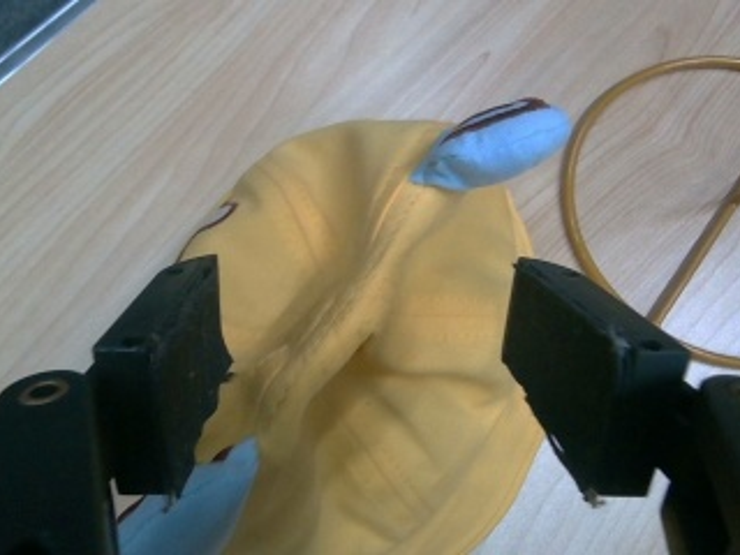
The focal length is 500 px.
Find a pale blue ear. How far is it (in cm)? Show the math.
Location: (514, 132)
Edge pixels: (418, 183), (563, 111)
Size in the image = sqrt((563 - 418)^2 + (183 - 111)^2) = 162 px
True size ≈ 3.9 cm
Distance from the camera = focal length * true size / size in the image = 500 * 3.9 / 162 = 12.0 cm
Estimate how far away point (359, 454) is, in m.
0.15
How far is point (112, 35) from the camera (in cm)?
29.0
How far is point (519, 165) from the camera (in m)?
0.12
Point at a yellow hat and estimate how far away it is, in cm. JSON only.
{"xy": [371, 394], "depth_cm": 15.2}
